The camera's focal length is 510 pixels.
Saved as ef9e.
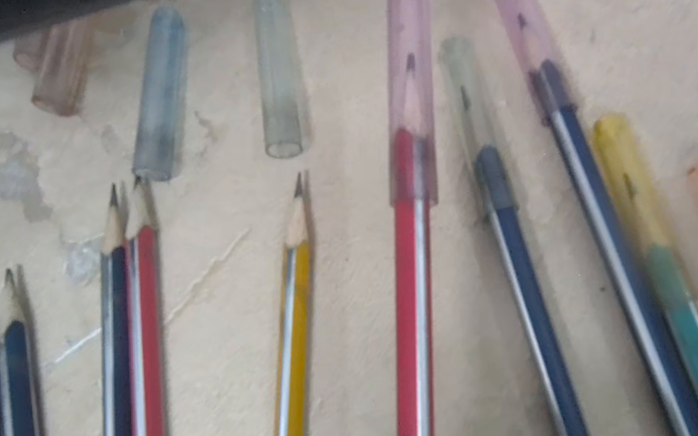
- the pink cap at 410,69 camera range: 5.8 inches
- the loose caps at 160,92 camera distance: 6.3 inches
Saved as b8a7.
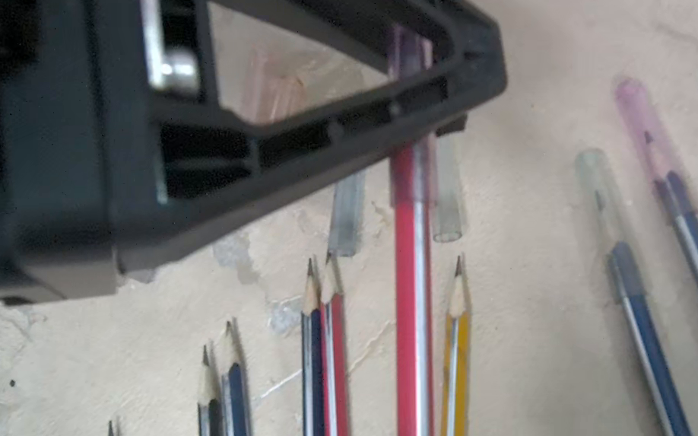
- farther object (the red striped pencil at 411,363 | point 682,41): point 682,41
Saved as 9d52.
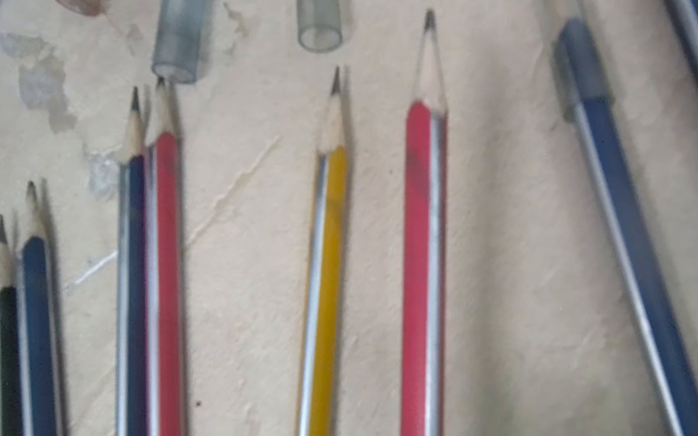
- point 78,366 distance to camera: 5.3 inches
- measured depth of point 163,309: 4.8 inches
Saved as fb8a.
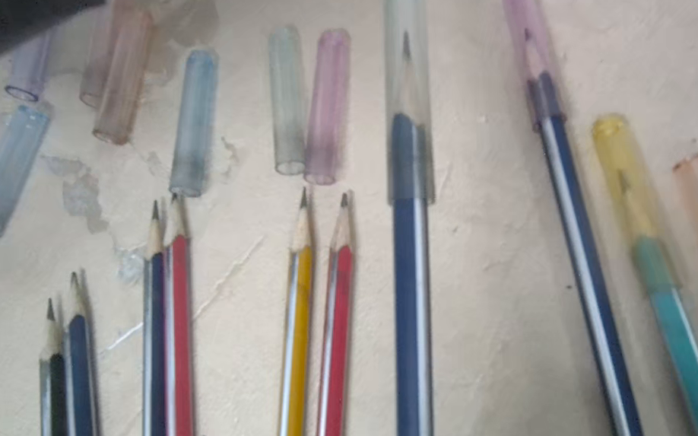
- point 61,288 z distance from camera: 7.6 inches
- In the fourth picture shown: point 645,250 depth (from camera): 4.9 inches
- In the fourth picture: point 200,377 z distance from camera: 6.5 inches
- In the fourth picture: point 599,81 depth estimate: 5.7 inches
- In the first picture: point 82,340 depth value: 6.0 inches
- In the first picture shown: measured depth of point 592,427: 4.5 inches
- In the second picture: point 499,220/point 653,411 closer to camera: point 653,411
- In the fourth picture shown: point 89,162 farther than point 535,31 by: 2.1 inches
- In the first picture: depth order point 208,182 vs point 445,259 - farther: point 208,182
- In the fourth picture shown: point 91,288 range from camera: 7.4 inches
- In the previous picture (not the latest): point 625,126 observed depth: 3.8 inches
